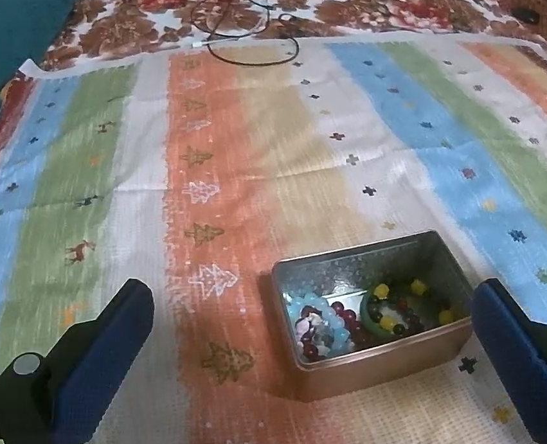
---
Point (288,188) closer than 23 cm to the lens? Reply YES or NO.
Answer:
NO
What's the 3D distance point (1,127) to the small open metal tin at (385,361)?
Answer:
approx. 66.9 cm
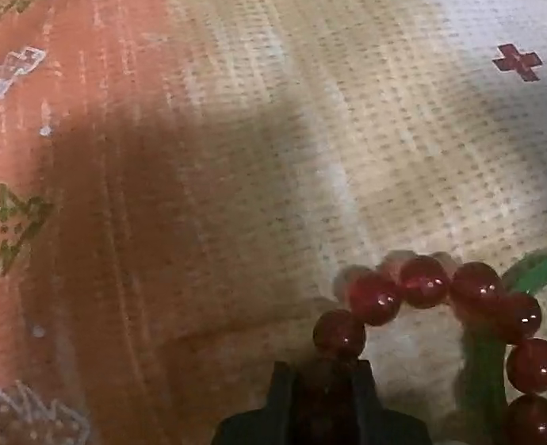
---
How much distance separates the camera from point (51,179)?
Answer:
approx. 14.6 cm
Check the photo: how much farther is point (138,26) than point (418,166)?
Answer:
approx. 3.6 cm
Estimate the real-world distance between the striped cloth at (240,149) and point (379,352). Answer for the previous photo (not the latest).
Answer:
approx. 33.6 cm
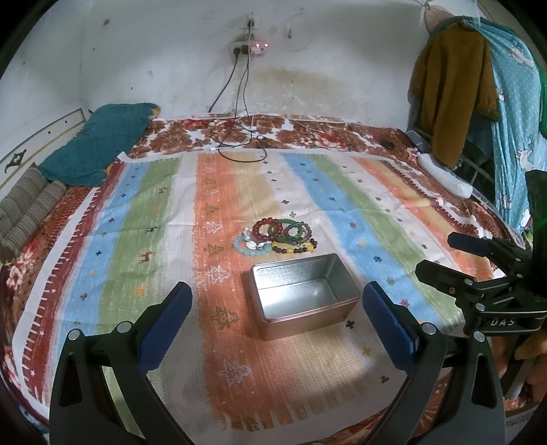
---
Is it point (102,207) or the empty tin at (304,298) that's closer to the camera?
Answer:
the empty tin at (304,298)
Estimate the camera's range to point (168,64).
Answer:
approx. 71.4 cm
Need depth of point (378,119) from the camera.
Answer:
approx. 115.2 cm
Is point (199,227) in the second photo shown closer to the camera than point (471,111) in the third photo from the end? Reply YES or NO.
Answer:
YES
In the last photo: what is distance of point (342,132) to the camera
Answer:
approx. 103.2 cm
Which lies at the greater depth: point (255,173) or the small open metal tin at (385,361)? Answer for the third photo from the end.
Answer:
point (255,173)
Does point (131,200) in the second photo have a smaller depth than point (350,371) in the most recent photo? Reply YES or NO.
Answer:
YES
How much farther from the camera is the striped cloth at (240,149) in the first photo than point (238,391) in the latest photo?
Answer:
30.6 cm
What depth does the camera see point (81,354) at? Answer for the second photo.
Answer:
approx. 12.2 cm
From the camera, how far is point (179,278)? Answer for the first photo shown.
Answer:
approx. 35.3 cm
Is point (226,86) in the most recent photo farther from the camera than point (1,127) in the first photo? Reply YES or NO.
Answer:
YES
